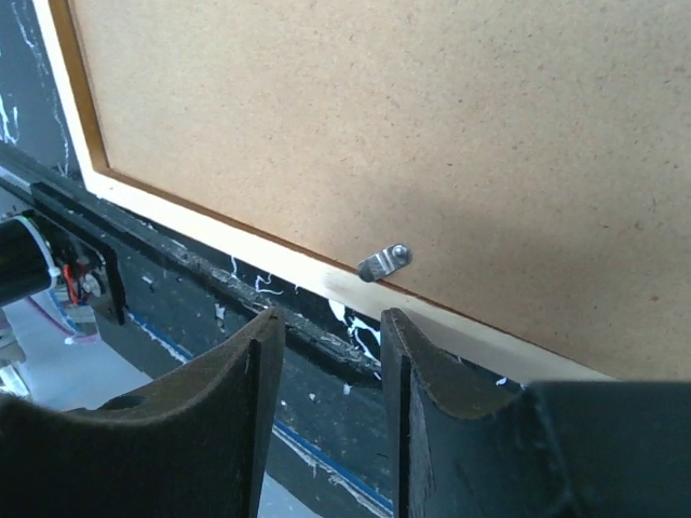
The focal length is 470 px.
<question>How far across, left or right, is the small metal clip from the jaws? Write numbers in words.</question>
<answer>Right: twenty millimetres</answer>
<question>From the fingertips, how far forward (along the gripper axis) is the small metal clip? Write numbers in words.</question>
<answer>Fourteen millimetres</answer>
